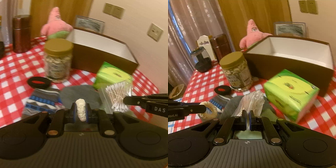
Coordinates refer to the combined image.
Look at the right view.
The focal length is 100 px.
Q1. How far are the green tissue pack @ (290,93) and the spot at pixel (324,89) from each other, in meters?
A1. Approx. 0.145m

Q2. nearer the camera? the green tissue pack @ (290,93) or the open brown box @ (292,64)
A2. The green tissue pack

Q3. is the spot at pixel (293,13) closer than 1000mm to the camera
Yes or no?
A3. Yes

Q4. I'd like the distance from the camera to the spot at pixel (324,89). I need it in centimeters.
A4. Approx. 24.8cm

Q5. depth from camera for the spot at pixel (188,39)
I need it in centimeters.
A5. Approx. 120.1cm

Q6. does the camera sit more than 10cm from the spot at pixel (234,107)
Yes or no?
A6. Yes

